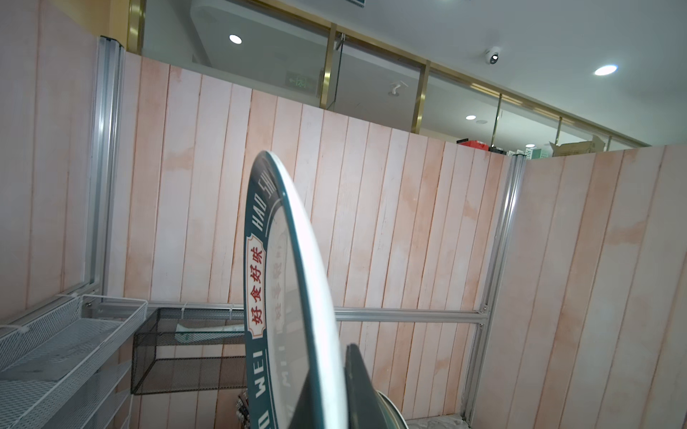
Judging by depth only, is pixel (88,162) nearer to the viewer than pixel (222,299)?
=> Yes.
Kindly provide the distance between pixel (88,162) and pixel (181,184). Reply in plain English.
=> The 3D distance between pixel (88,162) and pixel (181,184) comes to 176 mm.
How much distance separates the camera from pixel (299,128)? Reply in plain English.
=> The distance from the camera to pixel (299,128) comes out to 682 mm.
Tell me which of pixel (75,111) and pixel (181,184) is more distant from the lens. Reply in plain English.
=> Between pixel (75,111) and pixel (181,184), the one lying at greater depth is pixel (181,184).
